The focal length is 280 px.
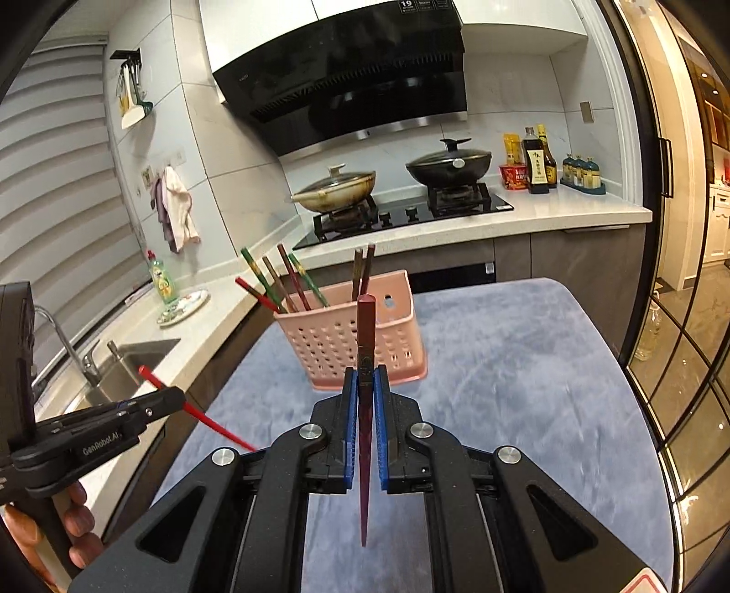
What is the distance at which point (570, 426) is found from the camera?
0.24 m

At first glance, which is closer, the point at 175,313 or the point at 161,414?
the point at 161,414

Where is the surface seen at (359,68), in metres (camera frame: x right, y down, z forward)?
(-0.026, -0.825, 0.723)

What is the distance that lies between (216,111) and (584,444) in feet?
4.32

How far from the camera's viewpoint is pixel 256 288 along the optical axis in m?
0.76

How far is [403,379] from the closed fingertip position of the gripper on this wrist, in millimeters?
281

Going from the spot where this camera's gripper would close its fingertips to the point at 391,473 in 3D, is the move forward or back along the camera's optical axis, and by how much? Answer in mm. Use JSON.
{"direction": "back", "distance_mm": 65}

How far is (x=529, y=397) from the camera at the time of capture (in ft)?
0.98

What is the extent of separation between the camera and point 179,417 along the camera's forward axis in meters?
0.45

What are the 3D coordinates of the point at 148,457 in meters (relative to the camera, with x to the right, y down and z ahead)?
(-0.387, 0.269, 0.334)

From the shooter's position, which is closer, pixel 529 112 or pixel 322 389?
pixel 322 389

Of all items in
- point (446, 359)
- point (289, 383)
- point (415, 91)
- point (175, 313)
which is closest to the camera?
point (446, 359)

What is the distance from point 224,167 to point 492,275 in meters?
0.98

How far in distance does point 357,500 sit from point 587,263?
3.016 feet

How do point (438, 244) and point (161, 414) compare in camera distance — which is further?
point (438, 244)

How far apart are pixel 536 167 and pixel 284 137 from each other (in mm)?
1051

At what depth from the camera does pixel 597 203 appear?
0.67 metres

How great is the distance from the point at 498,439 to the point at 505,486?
0.27m

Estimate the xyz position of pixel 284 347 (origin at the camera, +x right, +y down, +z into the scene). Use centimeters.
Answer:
(-17.1, 8.6, 57.0)

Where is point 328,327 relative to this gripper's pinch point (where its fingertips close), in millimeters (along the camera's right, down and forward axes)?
(-50, -9, 232)

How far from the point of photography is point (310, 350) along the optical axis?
39.4 centimetres

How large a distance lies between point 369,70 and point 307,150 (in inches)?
19.68

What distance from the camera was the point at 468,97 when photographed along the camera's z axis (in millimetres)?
948

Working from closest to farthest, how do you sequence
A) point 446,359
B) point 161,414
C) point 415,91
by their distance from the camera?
point 161,414
point 446,359
point 415,91

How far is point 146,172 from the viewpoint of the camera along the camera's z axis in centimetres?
75.1

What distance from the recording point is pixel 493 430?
0.28 metres

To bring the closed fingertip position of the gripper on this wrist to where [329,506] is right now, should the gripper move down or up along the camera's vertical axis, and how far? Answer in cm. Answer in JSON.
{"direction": "down", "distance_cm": 18.7}
